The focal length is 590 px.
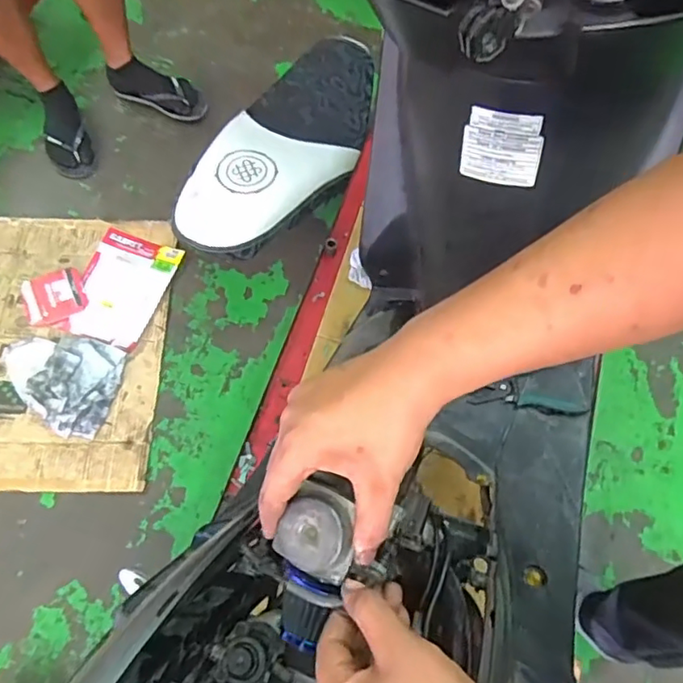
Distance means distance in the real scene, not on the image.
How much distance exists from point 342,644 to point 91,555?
0.878 meters

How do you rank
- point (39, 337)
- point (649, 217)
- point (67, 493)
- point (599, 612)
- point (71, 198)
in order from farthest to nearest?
point (71, 198), point (39, 337), point (67, 493), point (599, 612), point (649, 217)

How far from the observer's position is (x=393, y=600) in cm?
40.8

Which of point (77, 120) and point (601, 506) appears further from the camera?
point (77, 120)

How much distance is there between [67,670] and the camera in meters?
1.016

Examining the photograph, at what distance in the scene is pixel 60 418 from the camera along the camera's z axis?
116.6 cm

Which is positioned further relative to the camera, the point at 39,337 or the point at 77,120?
the point at 77,120

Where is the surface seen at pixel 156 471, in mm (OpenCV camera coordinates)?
(-365, 255, 1160)

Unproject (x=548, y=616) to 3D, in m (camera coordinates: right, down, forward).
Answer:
(0.224, 0.298, 0.638)

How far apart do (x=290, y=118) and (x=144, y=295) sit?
1.671 ft

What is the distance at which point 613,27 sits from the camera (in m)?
0.433

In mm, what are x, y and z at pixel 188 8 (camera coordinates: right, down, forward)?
(-439, -955, 1688)

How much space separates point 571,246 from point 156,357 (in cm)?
106.6

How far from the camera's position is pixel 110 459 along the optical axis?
1160 millimetres

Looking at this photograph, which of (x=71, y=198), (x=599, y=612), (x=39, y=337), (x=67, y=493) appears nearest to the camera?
(x=599, y=612)

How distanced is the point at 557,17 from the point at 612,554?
101.4 centimetres

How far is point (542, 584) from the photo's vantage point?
26.42 inches

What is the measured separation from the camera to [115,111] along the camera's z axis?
154.9 centimetres

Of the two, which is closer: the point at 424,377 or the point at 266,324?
the point at 424,377

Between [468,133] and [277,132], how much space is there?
710 mm

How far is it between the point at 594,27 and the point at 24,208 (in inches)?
53.80

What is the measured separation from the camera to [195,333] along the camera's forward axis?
129.3cm

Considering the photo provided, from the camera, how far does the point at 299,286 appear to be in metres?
1.369
